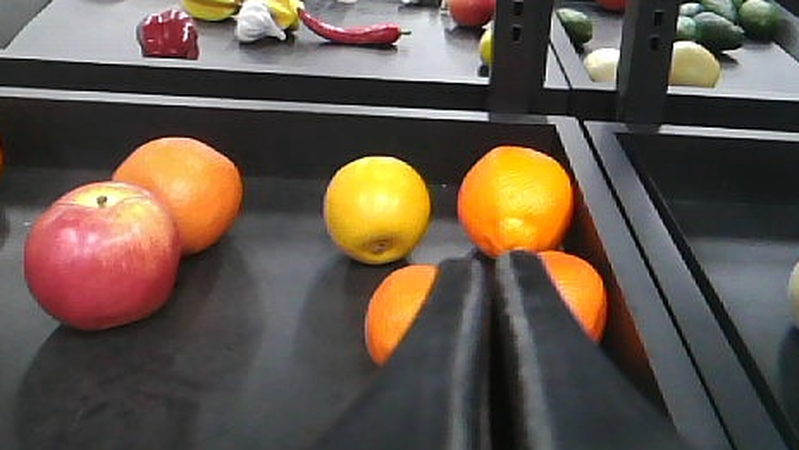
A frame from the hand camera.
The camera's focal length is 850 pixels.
In the camera's frame, with x right, y down, z forward, what is the (x, y, z) position of the red apple in cm?

(-24.1, 9.3, 53.6)

From the gripper camera's point of view, where exactly is the lemon? Please answer with x, y, z in cm using the axes x right, y down, z forward.

(-8.4, 7.9, 64.1)

